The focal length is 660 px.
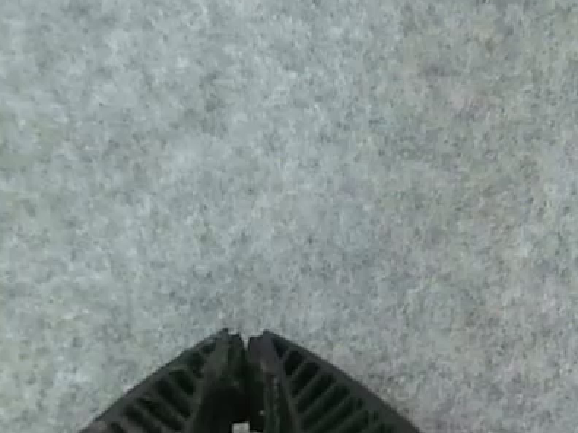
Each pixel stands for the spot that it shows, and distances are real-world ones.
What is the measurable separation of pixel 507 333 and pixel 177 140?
0.268 ft

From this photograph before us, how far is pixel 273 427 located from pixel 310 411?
1.1cm

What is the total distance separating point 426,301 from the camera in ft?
0.46

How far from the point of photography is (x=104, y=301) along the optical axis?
13.0 centimetres

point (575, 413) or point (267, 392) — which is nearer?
point (267, 392)

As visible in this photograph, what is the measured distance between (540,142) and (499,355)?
4.8 centimetres

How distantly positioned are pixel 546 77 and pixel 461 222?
39 mm

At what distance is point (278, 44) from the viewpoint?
0.461ft

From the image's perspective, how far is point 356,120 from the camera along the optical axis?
142 mm

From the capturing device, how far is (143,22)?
13.6cm

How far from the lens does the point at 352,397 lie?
107 millimetres

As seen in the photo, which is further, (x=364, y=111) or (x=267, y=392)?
(x=364, y=111)

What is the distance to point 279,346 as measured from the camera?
0.398 ft

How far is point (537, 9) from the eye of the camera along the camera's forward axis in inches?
5.97

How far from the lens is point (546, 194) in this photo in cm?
14.8

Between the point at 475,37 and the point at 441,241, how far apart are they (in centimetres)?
4.6

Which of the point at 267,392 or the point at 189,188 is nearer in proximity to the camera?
the point at 267,392

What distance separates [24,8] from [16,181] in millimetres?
34

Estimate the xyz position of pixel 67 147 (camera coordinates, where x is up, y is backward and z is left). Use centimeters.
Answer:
(1.3, -13.1, 4.3)

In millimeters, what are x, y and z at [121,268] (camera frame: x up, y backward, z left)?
(-10, -131, 33)

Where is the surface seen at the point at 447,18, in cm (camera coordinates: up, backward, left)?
(4.3, -14.8, -3.5)
